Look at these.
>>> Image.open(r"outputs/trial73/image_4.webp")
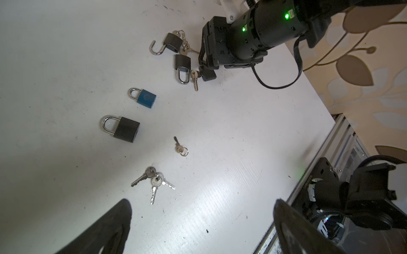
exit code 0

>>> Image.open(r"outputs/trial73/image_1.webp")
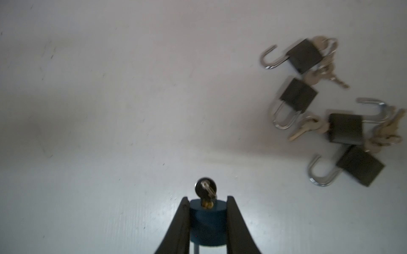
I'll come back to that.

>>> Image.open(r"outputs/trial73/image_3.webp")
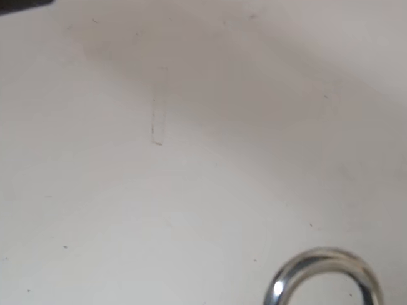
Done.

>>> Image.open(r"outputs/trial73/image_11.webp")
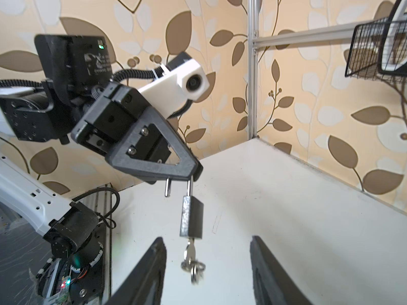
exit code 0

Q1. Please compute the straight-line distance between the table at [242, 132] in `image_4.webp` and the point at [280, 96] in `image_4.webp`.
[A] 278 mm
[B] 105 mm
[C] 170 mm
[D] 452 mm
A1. C

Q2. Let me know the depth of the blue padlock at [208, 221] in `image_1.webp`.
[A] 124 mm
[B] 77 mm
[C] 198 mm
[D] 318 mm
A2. B

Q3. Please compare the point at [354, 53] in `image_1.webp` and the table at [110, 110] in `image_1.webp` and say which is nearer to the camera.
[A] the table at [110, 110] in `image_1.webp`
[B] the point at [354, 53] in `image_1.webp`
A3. B

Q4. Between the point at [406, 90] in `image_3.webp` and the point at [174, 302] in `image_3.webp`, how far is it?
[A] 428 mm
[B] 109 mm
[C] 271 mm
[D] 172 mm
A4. C

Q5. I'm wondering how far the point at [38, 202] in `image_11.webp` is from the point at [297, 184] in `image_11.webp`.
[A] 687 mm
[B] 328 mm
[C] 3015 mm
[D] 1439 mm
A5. A

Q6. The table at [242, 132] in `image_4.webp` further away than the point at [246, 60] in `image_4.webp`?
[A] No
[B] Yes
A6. B

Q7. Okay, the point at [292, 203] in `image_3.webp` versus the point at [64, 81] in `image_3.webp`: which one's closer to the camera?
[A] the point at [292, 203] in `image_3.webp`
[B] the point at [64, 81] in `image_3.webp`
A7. A

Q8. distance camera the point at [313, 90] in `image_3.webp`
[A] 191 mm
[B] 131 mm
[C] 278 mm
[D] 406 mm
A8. D

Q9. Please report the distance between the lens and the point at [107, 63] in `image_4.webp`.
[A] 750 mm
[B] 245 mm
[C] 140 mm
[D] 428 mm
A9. B

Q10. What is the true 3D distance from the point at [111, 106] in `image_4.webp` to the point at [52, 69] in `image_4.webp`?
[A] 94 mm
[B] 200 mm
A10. A

